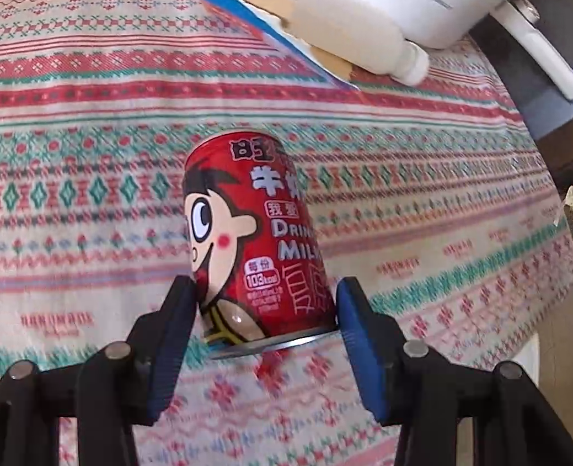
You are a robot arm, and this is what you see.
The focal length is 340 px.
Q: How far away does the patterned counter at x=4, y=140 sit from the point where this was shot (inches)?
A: 5.4 inches
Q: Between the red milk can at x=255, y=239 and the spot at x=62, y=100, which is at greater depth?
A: the spot at x=62, y=100
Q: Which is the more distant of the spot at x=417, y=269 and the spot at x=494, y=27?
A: the spot at x=494, y=27
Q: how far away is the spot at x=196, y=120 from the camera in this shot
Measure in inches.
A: 7.5 inches
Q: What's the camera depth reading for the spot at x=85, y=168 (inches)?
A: 6.2 inches
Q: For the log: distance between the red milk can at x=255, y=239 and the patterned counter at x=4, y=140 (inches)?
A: 6.4 inches
